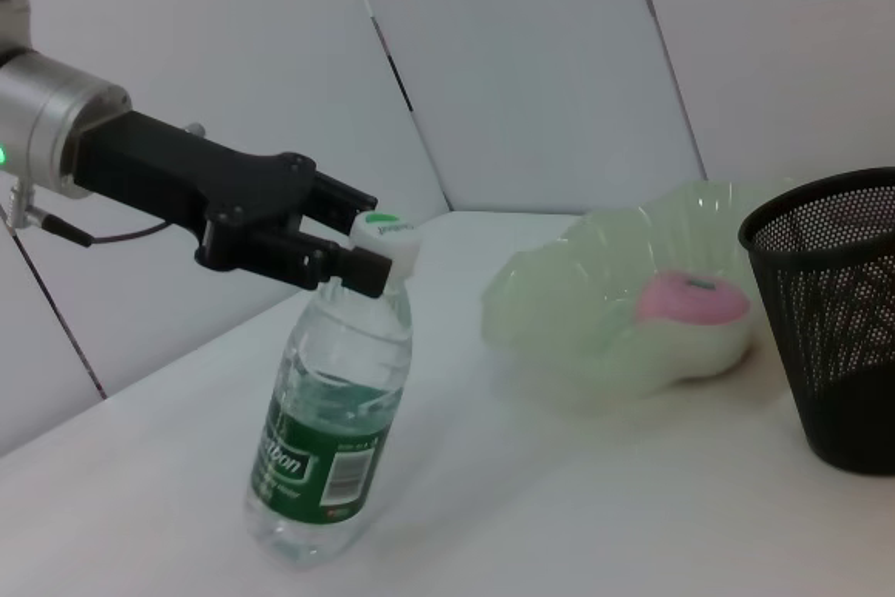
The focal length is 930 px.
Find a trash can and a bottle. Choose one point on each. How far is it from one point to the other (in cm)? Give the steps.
Trash can: at (855, 250), depth ~ 35.2 cm
Bottle: at (347, 354), depth ~ 42.0 cm
Difference across the image ~ 20.7 cm
Depth difference = 42.0 - 35.2 = 6.8 cm
Straight-line distance = sqrt(difference across the image**2 + depth difference**2) = sqrt(20.7**2 + 6.8**2) = 21.8 cm
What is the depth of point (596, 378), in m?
0.50
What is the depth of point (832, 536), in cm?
36.3
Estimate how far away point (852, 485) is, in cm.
38.7
